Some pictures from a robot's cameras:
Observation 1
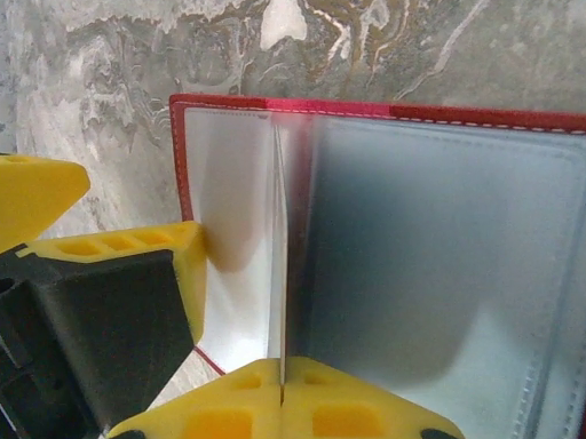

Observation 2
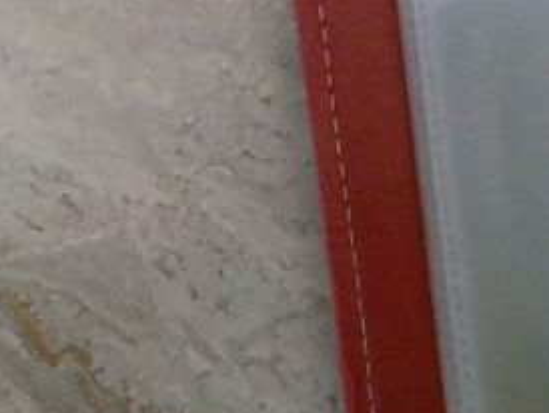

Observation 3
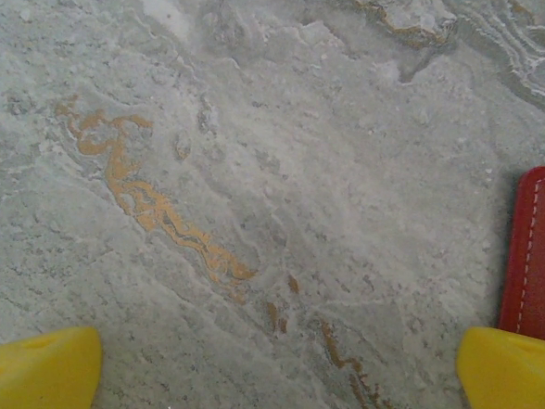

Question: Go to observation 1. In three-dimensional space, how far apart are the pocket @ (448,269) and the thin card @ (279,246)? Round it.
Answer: Close to 5 cm.

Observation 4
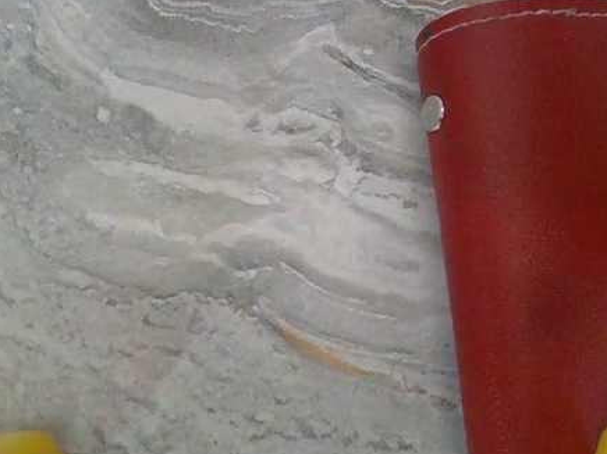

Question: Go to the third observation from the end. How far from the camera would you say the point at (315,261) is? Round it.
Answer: It's about 11 cm away.

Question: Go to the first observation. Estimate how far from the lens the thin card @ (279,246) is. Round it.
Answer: Depth: 13 cm.

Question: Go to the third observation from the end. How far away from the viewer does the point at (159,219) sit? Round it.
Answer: I'd estimate 11 cm.

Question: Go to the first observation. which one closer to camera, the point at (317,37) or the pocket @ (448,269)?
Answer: The pocket @ (448,269) is closest.

